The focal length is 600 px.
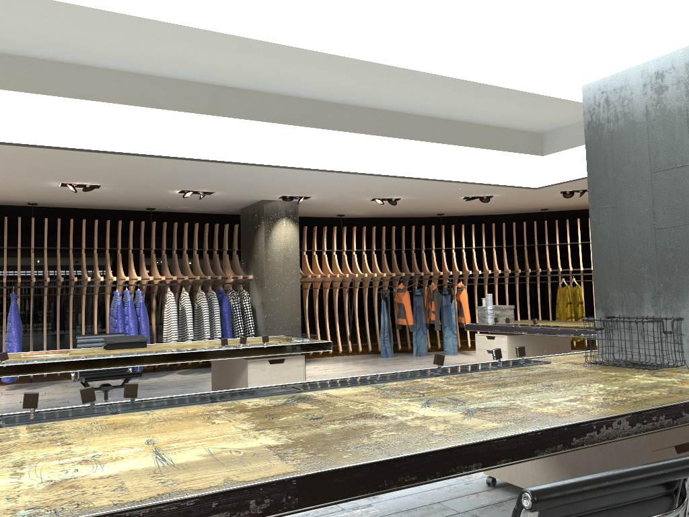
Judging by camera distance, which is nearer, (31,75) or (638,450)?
(638,450)

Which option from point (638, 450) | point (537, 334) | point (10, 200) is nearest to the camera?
point (638, 450)

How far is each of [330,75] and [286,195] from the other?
525 cm

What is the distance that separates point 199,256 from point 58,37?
14.2m

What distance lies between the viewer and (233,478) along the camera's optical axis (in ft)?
4.98

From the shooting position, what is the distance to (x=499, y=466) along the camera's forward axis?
1.82 metres

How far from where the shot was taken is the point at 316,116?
189 inches

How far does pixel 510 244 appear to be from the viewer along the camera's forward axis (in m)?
22.6

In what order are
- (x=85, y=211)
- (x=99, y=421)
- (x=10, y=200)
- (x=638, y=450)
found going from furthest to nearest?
1. (x=85, y=211)
2. (x=10, y=200)
3. (x=638, y=450)
4. (x=99, y=421)

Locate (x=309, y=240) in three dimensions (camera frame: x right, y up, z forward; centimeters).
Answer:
(-109, 24, 1878)

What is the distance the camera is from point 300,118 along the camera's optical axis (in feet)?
15.5

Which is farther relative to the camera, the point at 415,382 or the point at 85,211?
the point at 85,211

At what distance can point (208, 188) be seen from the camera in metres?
8.68

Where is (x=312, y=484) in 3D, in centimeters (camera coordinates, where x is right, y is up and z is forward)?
(-8, -60, 152)

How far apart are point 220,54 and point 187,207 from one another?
6802mm

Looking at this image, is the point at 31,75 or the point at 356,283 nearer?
the point at 31,75

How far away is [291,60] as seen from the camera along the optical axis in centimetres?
400

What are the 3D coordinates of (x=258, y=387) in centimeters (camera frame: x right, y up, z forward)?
(-42, -68, 291)

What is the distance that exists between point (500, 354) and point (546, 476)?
2.40ft

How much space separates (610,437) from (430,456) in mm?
783

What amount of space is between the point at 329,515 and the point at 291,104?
298 centimetres

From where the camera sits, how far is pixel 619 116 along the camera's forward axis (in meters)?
3.72

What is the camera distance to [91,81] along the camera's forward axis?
13.1 ft
